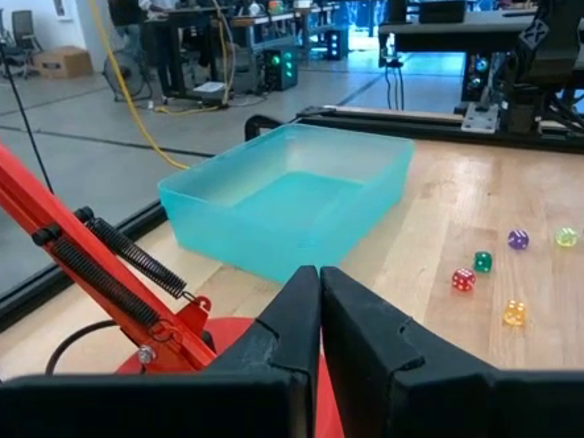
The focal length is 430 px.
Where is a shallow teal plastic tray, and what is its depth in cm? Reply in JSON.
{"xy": [273, 207], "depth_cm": 51.4}
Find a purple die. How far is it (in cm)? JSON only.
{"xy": [520, 240], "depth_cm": 40.7}
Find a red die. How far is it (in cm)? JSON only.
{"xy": [464, 276], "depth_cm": 35.6}
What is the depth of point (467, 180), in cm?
55.4
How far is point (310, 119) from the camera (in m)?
0.796
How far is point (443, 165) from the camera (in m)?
0.599
